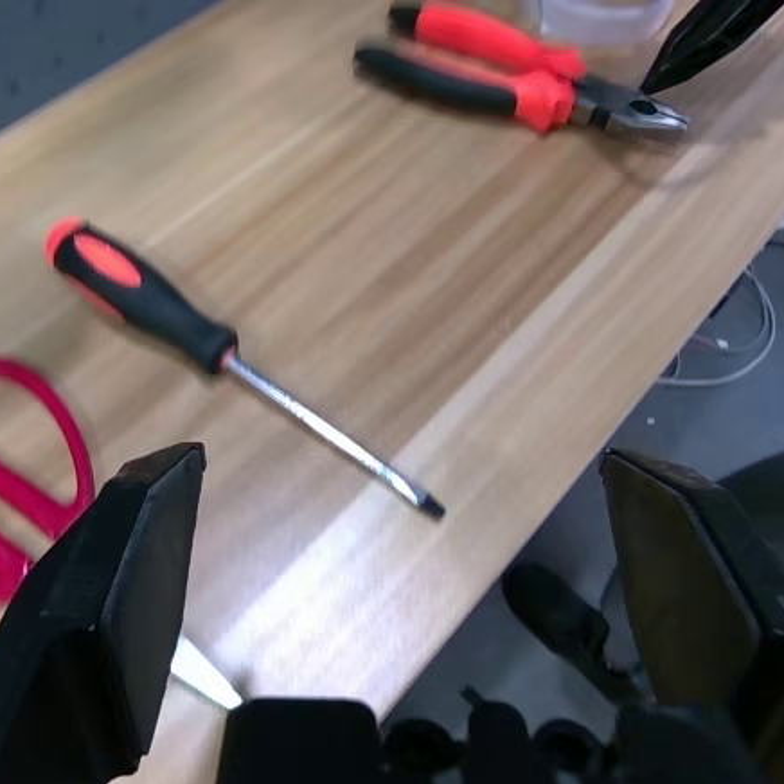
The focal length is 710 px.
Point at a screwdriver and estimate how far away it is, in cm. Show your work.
Pixel: (123, 283)
Endpoints: (50, 231), (431, 517)
Span in the image = sqrt((431 - 50)^2 + (517 - 231)^2) = 476 px
Physical span ≈ 17.8 cm
Distance from the camera = focal length * physical span / span in the image = 710 * 17.8 / 476 = 26.6 cm
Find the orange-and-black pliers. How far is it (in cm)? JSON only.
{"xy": [545, 90], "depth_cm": 32.3}
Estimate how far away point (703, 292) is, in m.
0.291
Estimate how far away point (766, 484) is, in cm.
41.1
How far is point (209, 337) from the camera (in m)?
0.257
